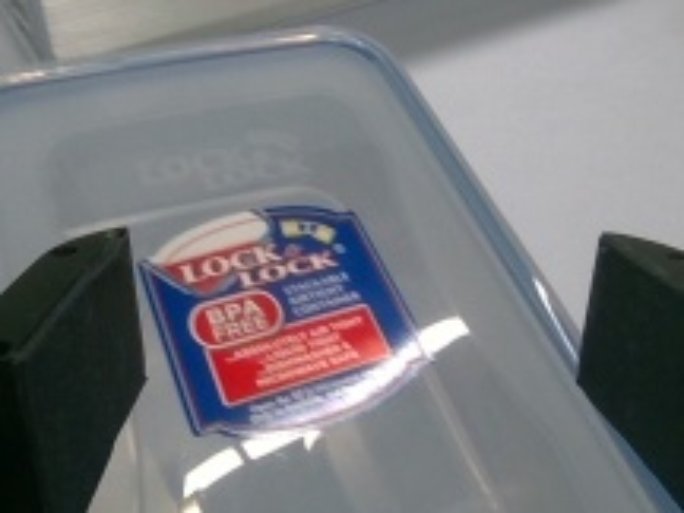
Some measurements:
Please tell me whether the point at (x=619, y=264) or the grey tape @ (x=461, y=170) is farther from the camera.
I don't see the grey tape anywhere in the frame.

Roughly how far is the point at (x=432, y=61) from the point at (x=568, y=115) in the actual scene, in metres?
It's about 0.065 metres.

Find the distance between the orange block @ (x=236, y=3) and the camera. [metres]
I can't answer that: there isn't an orange block in the photo.

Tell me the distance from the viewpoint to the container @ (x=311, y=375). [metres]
Roughly 0.208 metres.

